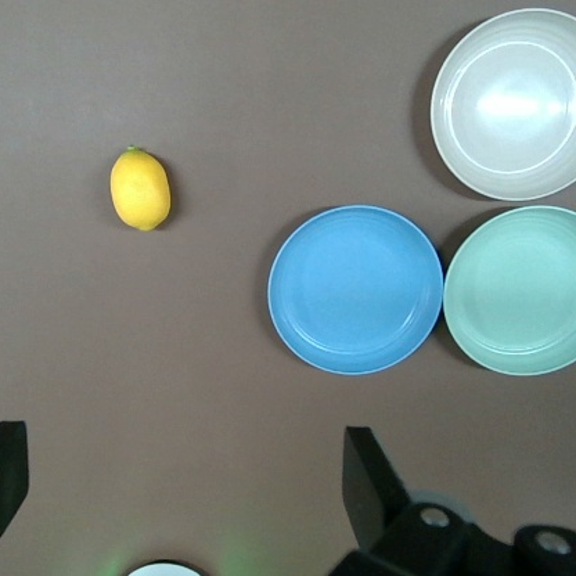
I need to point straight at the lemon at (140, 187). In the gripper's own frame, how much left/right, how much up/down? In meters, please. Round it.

Left by 0.07 meters, up by 0.09 meters.

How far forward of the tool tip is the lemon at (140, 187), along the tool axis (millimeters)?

Around 406 millimeters.

